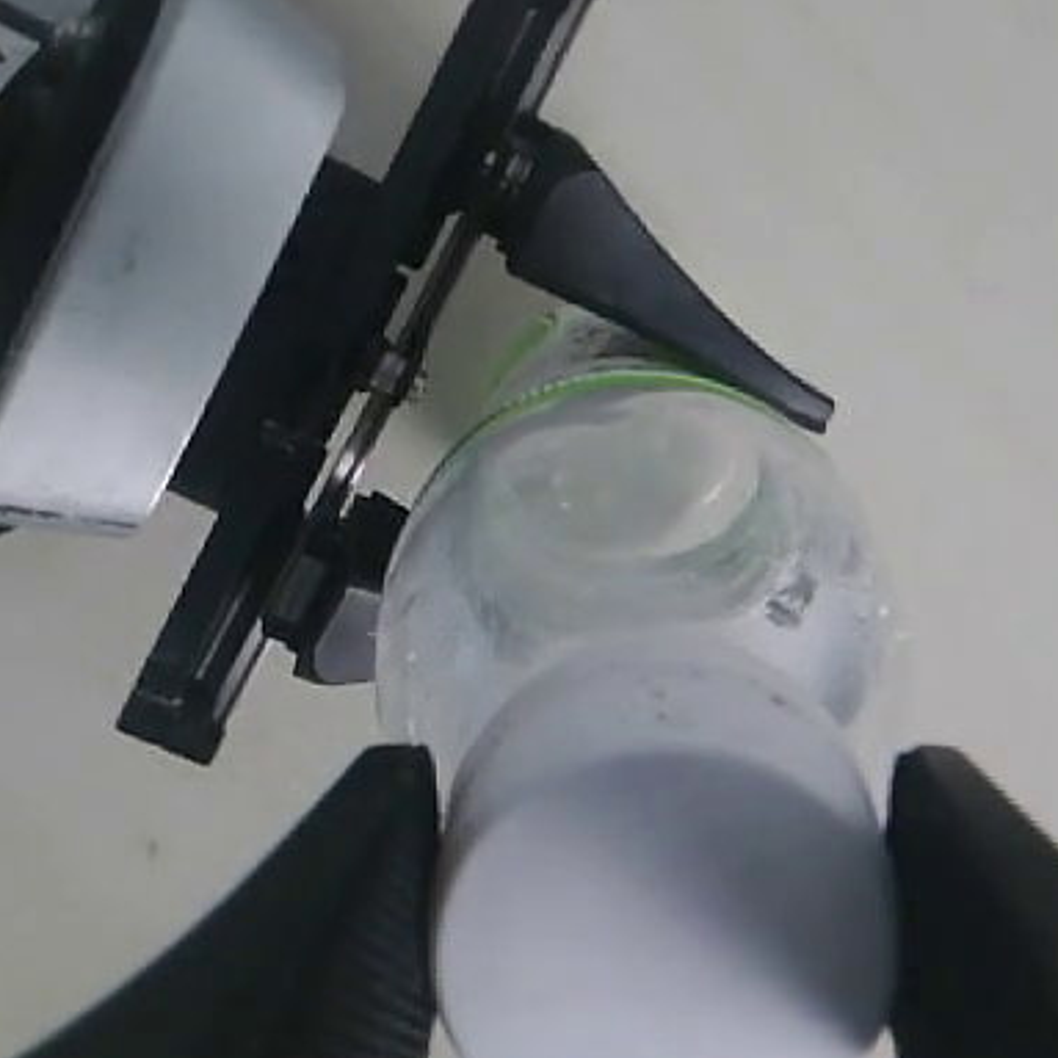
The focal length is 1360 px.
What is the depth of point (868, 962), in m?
0.099
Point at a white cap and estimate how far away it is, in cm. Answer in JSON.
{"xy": [628, 808], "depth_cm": 10.1}
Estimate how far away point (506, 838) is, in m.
0.099
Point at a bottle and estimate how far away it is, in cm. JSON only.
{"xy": [614, 924], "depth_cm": 8.7}
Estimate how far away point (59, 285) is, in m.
0.155
